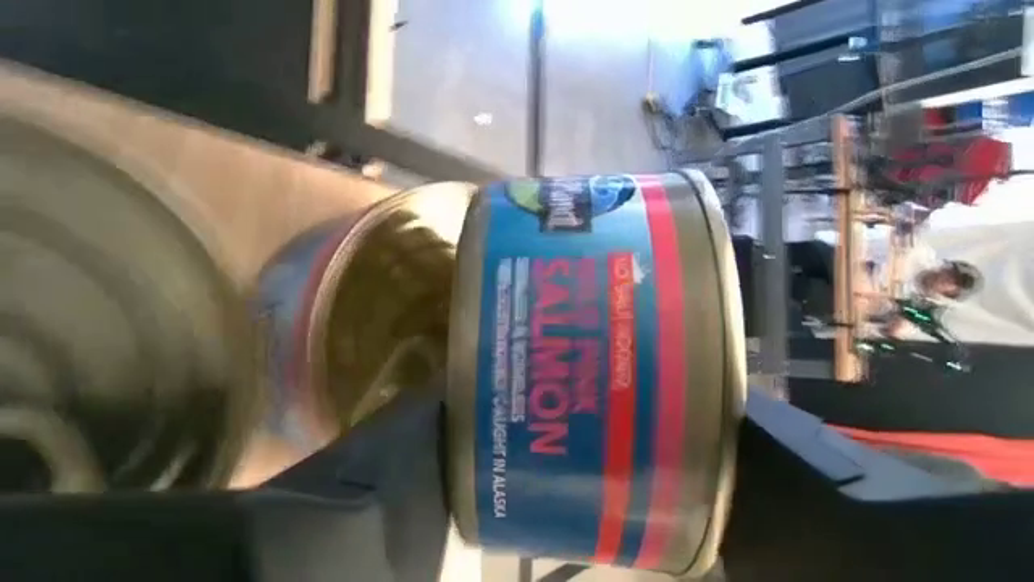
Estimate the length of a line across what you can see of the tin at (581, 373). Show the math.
Actual span ≈ 4.4 cm
Endpoints: (448, 373), (743, 373)
Apparent span = 743 − 448 = 295 px
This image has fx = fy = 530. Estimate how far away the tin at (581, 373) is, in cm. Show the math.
Distance from the camera = focal length × actual span ÷ apparent span = 530 × 4.4 ÷ 295 = 7.9 cm
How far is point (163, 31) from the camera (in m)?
0.26
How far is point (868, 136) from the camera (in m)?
2.83
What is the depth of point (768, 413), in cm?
7.9
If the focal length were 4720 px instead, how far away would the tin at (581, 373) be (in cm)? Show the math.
Distance from the camera = focal length × actual span ÷ apparent span = 4720 × 4.4 ÷ 295 = 70.4 cm
